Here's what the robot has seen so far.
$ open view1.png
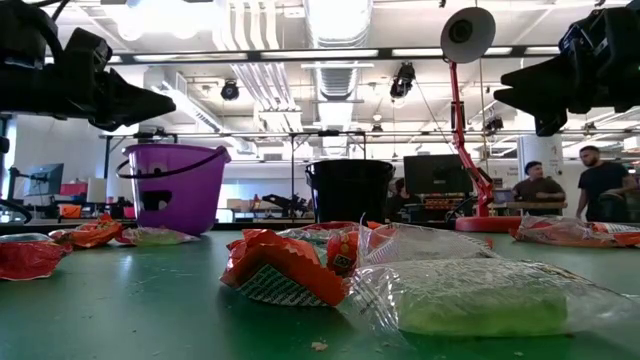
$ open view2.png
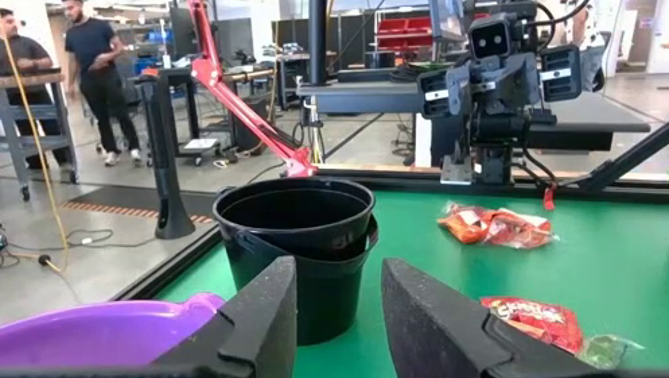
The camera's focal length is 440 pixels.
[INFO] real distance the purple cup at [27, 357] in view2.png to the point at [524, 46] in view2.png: 0.615 metres
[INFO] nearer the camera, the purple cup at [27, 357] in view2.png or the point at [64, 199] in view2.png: The purple cup at [27, 357] in view2.png
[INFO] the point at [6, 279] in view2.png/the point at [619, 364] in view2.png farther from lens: The point at [6, 279] in view2.png
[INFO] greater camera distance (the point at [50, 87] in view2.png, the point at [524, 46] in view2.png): The point at [50, 87] in view2.png
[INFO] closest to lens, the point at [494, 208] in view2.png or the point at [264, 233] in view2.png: The point at [264, 233] in view2.png
